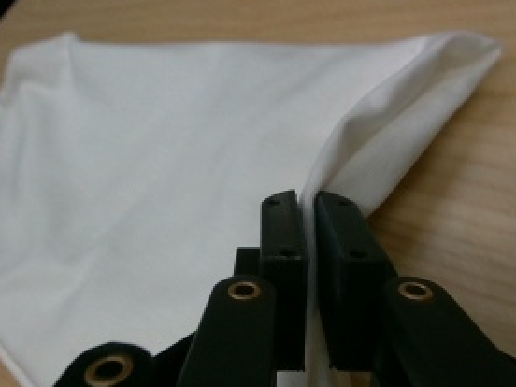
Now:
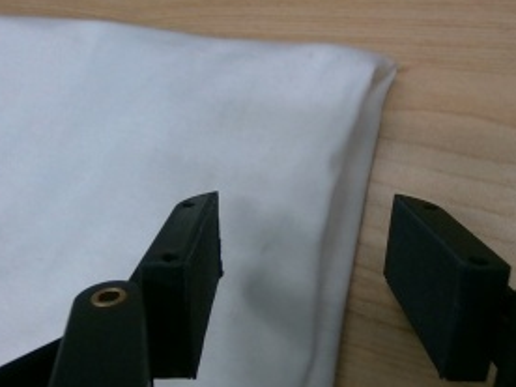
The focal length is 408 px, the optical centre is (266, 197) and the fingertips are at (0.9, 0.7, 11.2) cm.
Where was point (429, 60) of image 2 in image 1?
out of view
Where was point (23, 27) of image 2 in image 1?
[162, 52]
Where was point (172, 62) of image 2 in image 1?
[283, 69]
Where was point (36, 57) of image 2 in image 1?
[170, 75]
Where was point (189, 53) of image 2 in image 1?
[299, 60]
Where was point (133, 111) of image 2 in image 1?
[246, 113]
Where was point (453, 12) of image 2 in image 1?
out of view
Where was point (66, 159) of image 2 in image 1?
[189, 157]
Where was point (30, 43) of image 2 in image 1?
[167, 65]
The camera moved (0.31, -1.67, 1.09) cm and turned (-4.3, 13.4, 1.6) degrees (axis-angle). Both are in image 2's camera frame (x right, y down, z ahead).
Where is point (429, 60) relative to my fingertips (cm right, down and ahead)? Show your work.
Same point in image 1: out of view, so can't triangulate
Depth by eye ~ 13.7 cm
Right of the camera = (x - centre x) * depth / focal length = (429 - 266) * 13.7 / 408 = 5.5 cm
Down from the camera = (y - centre y) * depth / focal length = (60 - 197) * 13.7 / 408 = -4.6 cm
Offset = (right, down, depth) - fingertips = (5.5, -4.6, 13.7) - (0.9, 0.7, 11.2) = (4.6, -5.3, 2.5) cm
Would the fingertips close on that exact spot? no
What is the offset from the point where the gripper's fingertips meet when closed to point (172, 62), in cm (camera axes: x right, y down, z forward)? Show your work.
Same point in image 1: (283, 69)
Lens distortion: small
With the camera's turn undone = (283, 69) rotated by (4.3, -13.4, -1.6) degrees = (181, 32)
Shift in y = 32 - 62 = -30 px
Pixels from centre = 32 - 197 = -165 px
Depth = (focal length * move down - pixels from centre * move ahead) / shift = (408 * (-1.67) - (-165) * 1.09) / (-30) = (-681.36 - (-179.85)) / (-30) = -501.51 / (-30) = 16.7 cm
Right of the camera = (x - centre x) * depth / focal length = (172 - 266) * 16.7 / 408 = -3.8 cm
Down from the camera = (y - centre y) * depth / focal length = (62 - 197) * 16.7 / 408 = -5.5 cm
Offset = (right, down, depth) - fingertips = (-3.8, -5.5, 16.7) - (0.9, 0.7, 11.2) = (-4.7, -6.2, 5.5) cm
Would the fingertips close on that exact spot? no
